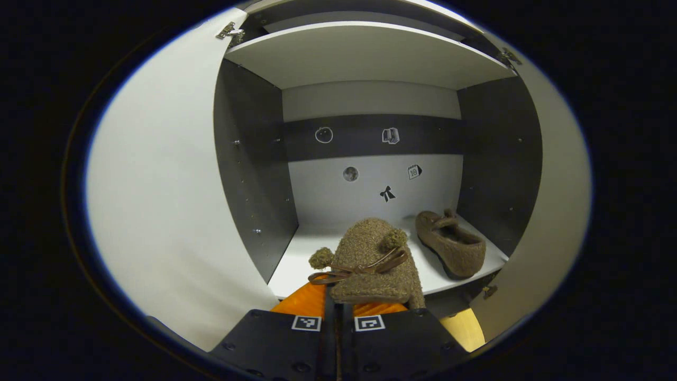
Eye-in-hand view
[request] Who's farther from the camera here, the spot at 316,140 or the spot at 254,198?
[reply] the spot at 316,140
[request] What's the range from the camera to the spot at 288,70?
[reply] about 0.250 m
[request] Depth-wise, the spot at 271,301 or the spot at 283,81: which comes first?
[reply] the spot at 271,301
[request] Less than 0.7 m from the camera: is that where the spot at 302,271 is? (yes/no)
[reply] yes
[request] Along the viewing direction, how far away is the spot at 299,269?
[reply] about 0.297 m
